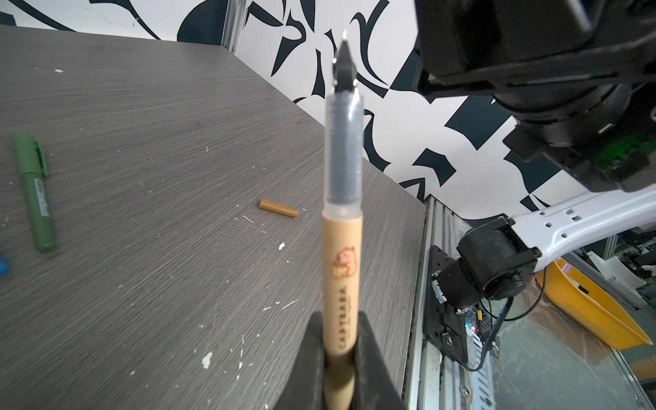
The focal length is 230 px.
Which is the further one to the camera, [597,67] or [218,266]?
[218,266]

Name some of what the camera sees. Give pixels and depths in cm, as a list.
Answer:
- orange-brown cap [278,208]: 33.8 cm
- tan pen [342,248]: 6.2 cm

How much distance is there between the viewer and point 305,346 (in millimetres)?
75

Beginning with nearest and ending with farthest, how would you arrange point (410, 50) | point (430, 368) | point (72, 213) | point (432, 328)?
point (72, 213)
point (430, 368)
point (432, 328)
point (410, 50)

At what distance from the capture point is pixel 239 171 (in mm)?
362

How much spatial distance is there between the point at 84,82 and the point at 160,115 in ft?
0.32

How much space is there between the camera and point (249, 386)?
0.20 m

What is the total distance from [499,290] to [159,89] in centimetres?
61.1

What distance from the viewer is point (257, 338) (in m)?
0.23

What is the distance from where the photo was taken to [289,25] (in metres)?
0.62

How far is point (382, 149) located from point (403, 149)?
59 millimetres

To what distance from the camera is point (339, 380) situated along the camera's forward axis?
2.87 inches

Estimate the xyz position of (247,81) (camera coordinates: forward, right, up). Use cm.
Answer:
(58.1, -22.7, 27.1)

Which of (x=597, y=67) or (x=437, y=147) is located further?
(x=437, y=147)

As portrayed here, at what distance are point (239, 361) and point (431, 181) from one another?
0.59 m

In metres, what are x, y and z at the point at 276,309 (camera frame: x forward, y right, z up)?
(0.252, -0.065, -0.117)

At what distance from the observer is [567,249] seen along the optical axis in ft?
0.94

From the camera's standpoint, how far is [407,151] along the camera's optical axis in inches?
25.03
